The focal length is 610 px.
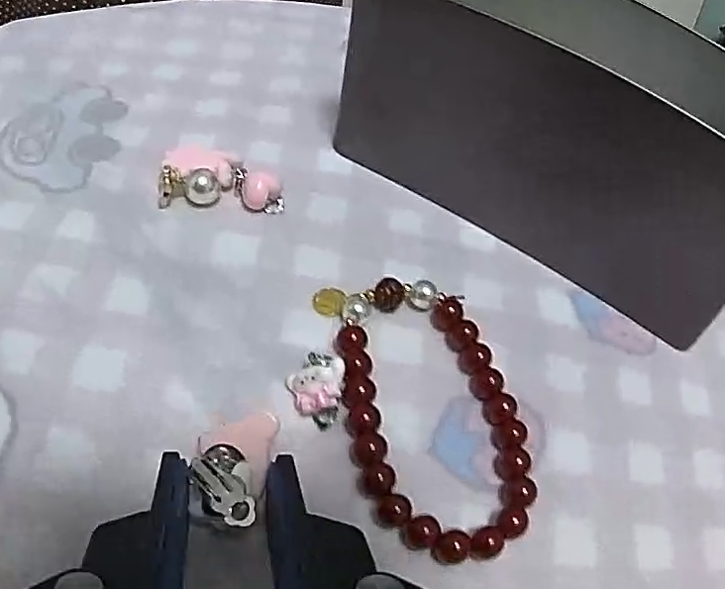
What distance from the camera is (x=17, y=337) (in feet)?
0.46

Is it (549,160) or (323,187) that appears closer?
(549,160)

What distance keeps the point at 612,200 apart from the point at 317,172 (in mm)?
96

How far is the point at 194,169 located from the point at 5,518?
0.390 ft

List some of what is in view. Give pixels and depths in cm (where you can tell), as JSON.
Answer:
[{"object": "small white cat charm", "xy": [313, 383], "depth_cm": 14.5}, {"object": "dark red bead bracelet", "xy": [442, 429]}, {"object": "pink earring", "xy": [233, 458], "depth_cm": 12.6}, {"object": "open grey metal tin", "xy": [552, 152], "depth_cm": 16.9}]

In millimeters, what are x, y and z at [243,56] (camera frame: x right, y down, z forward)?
(-48, -104, 248)

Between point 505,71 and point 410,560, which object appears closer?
point 410,560

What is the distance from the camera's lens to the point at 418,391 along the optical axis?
0.15 metres

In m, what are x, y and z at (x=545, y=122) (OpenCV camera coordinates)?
(0.053, -0.048, 0.164)

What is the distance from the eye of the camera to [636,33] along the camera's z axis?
210 mm

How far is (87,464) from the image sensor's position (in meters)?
0.12

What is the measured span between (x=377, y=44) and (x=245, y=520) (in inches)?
5.45

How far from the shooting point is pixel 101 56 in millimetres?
237

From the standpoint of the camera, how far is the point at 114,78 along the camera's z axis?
226 millimetres

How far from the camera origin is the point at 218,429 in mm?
135

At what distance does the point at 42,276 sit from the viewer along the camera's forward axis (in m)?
0.15

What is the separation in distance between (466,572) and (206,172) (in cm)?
13.5
